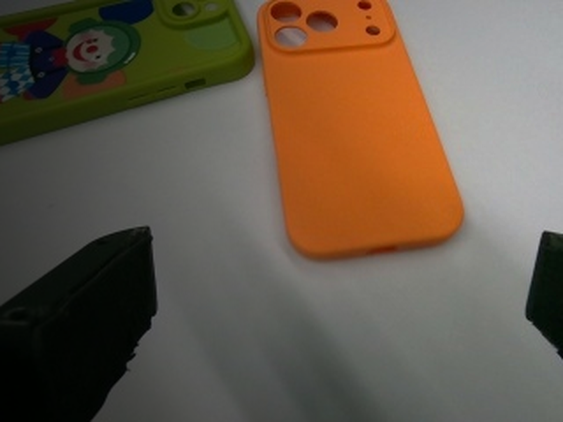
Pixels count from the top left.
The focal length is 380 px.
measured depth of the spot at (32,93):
7.4 inches
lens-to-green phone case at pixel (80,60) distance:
7.8 inches
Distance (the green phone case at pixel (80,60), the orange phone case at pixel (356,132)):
5.6 inches
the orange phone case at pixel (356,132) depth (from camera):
6.8 inches
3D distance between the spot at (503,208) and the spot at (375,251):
2.5 inches
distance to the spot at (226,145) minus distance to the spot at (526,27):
-1.1 inches
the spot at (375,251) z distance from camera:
6.2 inches
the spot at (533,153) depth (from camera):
6.9 inches
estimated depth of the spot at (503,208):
6.5 inches
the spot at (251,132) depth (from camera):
7.4 inches
